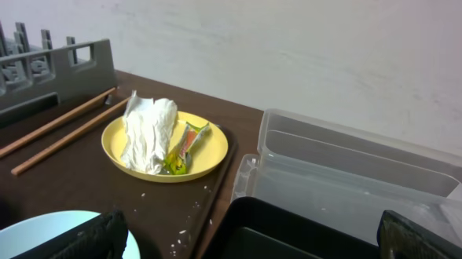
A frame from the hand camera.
Question: Am I, at my fingertips, closer than 20 in to the blue bowl at (47, 228)? Answer yes or no.
Answer: Yes.

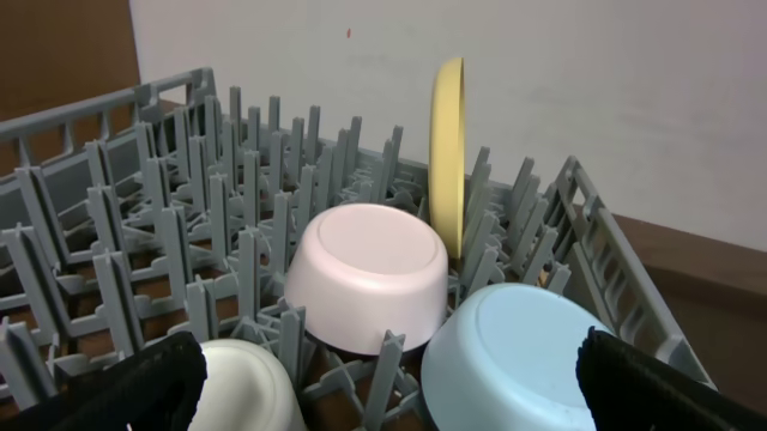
Question: Am I, at my fingertips, closer than 3 in to the plate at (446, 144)? Answer yes or no.
Answer: No.

